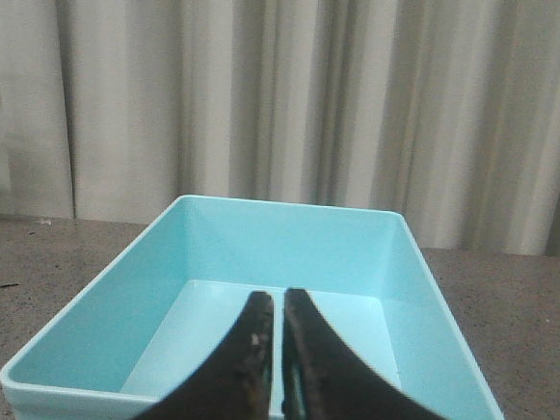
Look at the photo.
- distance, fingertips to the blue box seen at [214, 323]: 35cm
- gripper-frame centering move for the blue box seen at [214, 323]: 6cm left, 19cm down
